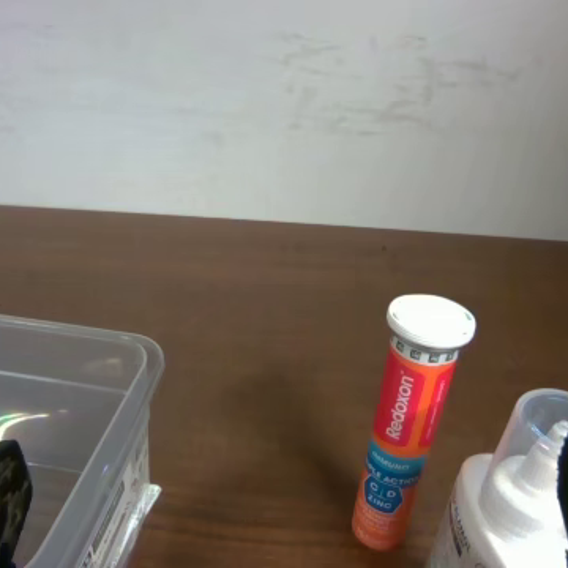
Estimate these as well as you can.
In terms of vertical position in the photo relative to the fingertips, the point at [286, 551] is further down.
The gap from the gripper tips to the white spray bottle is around 11 centimeters.
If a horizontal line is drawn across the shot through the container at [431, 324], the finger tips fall below it.
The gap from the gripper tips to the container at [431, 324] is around 12 centimeters.
